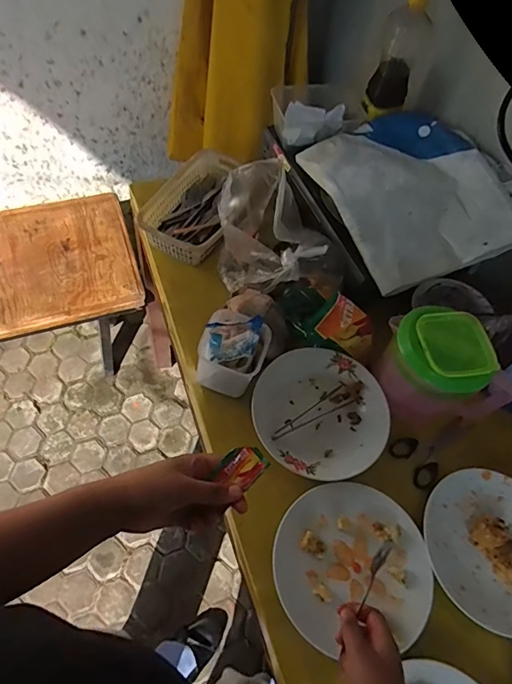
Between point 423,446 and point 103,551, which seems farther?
point 103,551

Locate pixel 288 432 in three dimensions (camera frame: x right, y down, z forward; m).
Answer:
(0.048, 0.133, 0.673)

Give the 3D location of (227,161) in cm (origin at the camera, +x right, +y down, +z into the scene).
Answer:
(-6.0, -37.8, 94.0)

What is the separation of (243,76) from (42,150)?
57.0cm

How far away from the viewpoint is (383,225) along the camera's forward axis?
75.1cm

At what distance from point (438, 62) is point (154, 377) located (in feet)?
3.927

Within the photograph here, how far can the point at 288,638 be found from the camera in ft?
1.853

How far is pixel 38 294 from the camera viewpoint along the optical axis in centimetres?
108.7

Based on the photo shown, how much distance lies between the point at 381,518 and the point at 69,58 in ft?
3.815

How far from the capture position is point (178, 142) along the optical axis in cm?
121.6

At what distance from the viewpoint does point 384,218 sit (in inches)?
29.75

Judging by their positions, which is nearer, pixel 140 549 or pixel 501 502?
pixel 501 502

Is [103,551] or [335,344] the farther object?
[103,551]

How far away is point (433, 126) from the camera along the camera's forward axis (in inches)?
33.86

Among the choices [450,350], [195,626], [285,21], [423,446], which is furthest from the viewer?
[195,626]

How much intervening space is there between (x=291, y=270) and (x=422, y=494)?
0.384 meters

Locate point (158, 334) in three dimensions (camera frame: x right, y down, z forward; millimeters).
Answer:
(-291, -22, 1345)

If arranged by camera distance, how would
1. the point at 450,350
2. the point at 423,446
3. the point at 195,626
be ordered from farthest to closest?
the point at 195,626 → the point at 423,446 → the point at 450,350

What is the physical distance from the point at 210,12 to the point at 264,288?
69.8 centimetres

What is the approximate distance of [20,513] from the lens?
40.2 centimetres

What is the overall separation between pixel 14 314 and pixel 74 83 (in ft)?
1.903

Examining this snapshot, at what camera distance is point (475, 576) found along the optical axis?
2.038 ft

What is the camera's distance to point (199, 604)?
1.254 metres
